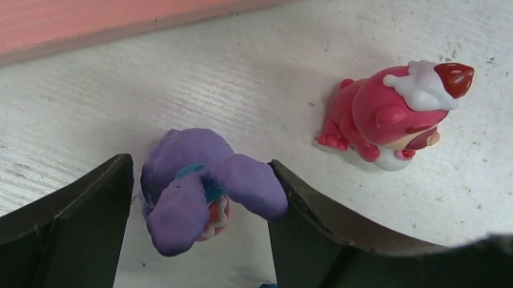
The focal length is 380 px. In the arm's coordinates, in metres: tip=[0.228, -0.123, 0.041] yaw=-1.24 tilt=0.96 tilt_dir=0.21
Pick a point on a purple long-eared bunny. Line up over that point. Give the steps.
Purple long-eared bunny: pixel (194, 171)
Spot straight below the gripper: (197, 166)
Offset right in the image ≈ -0.004 m
Offset up in the image ≈ 0.000 m
Image right, in the arm's axes = (cos(yaw), sin(yaw)) = (cos(-1.24), sin(-1.24)) = (0.325, -0.946)
Image up, in the arm's axes = (-sin(yaw), cos(yaw)) = (0.946, 0.325)
Move = offset right × image right + offset up × image up = -0.004 × (0.325, -0.946) + 0.000 × (0.946, 0.325) = (-0.001, 0.004) m
Goal = tip + move = (0.228, -0.123) + (-0.001, 0.004) = (0.227, -0.119) m
Length of the move = √((-0.001)² + 0.004²) = 0.004 m
Lined up already (within 0.02 m)? 0.004 < 0.02, so yes
